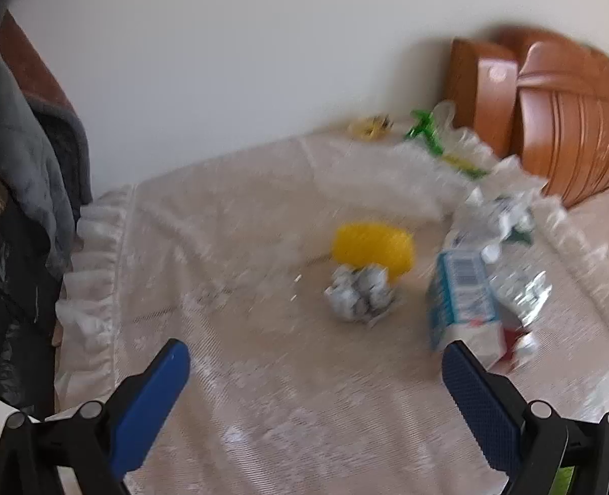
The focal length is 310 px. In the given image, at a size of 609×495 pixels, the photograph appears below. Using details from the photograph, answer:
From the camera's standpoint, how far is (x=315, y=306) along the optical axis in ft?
1.015

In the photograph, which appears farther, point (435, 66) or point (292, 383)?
point (435, 66)

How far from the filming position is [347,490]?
0.190 metres

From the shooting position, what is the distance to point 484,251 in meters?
0.322

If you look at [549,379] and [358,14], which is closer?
[549,379]

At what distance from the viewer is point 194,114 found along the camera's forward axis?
46.4cm

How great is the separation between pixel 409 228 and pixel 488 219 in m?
0.102

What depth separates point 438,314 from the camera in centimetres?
25.7

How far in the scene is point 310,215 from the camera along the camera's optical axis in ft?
1.300

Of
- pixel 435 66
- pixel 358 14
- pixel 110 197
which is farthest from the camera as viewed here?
pixel 435 66

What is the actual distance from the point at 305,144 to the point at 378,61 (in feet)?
0.705

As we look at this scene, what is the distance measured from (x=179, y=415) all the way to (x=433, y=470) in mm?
228

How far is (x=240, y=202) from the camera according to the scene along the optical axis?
1.397ft

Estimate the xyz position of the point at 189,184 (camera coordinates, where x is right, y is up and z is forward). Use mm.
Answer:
(-187, 103, 474)

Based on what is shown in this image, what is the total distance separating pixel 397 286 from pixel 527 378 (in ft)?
0.574

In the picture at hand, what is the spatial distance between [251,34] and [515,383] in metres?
0.579

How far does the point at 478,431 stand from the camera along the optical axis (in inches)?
2.84

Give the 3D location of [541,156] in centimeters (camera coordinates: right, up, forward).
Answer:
(56.7, 22.7, 56.7)

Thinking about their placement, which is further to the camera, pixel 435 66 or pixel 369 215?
pixel 435 66

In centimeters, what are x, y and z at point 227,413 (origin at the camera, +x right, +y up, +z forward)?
(-6.9, -14.4, 24.0)

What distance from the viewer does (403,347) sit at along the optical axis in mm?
272

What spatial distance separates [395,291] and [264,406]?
6.87 inches

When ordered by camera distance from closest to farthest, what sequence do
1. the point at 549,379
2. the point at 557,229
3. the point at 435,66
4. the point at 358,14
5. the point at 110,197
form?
the point at 549,379 → the point at 557,229 → the point at 358,14 → the point at 110,197 → the point at 435,66
